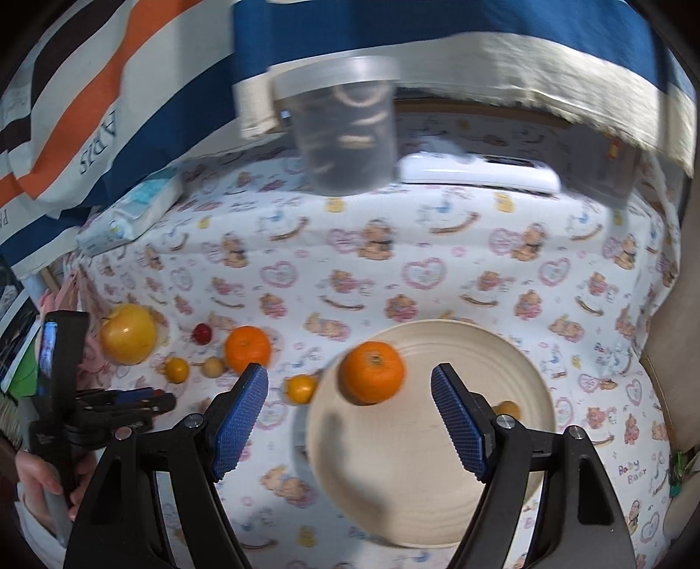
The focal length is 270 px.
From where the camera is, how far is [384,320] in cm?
26.1

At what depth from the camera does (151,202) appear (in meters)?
0.249

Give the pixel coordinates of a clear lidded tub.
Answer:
[346, 127]

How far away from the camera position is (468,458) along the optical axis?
6.8cm

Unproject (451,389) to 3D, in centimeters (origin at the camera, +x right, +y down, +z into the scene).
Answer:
(3.8, 3.5, 9.1)

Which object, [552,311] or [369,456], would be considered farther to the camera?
[552,311]

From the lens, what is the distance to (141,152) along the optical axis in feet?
0.653

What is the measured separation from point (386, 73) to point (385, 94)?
0.061ft

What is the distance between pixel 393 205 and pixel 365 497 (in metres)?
0.217

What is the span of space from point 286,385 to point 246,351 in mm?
52

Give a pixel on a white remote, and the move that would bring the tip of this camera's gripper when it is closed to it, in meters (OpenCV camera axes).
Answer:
(479,174), offset (0.099, -0.130, 0.046)

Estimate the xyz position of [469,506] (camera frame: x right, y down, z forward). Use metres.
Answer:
(0.085, 0.150, 0.133)

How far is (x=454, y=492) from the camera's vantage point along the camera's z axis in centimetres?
14.5

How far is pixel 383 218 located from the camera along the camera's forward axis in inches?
7.77

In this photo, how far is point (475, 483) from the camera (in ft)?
0.476

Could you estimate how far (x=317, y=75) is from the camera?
0.433 feet

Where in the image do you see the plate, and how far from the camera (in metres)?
(416, 473), 0.163 metres

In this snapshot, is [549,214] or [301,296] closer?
[549,214]

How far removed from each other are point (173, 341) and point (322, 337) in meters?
0.222

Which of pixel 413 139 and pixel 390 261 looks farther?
pixel 413 139
